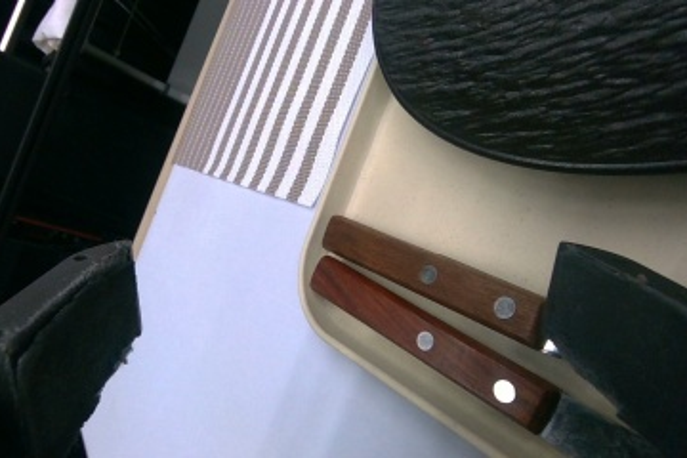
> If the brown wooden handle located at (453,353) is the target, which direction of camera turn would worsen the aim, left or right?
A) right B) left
B
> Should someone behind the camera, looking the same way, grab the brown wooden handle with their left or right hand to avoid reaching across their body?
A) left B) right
B
